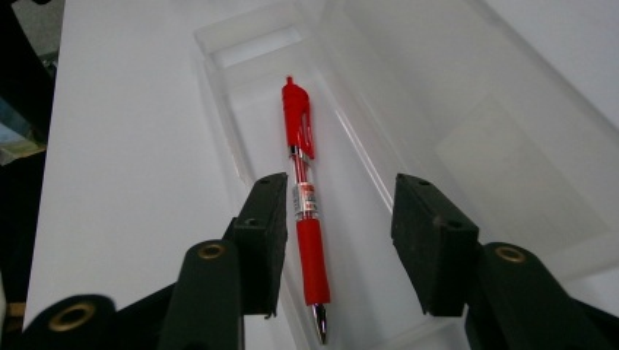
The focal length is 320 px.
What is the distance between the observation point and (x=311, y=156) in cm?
17.3

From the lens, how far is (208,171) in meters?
0.18

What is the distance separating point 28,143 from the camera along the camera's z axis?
100.8 cm

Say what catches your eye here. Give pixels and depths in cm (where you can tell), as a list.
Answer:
- clear plastic case (467, 124)
- red pen (304, 212): 15.3 cm

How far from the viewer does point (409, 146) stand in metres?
0.18

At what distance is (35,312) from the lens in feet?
0.51

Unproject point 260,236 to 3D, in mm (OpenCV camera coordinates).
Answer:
(-11, 14, 72)

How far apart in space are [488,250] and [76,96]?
26.1 centimetres

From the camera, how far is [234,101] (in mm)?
204

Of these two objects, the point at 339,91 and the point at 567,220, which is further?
the point at 339,91

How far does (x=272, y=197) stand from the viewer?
0.09 m

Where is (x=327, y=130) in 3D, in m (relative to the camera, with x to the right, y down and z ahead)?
(0.011, -0.026, 0.187)

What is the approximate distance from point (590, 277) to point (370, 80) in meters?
0.15

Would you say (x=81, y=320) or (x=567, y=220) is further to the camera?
(x=567, y=220)

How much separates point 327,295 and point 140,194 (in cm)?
12.0

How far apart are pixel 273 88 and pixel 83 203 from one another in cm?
13.1

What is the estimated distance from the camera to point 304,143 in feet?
0.57

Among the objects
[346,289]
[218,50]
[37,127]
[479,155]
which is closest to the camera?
[346,289]
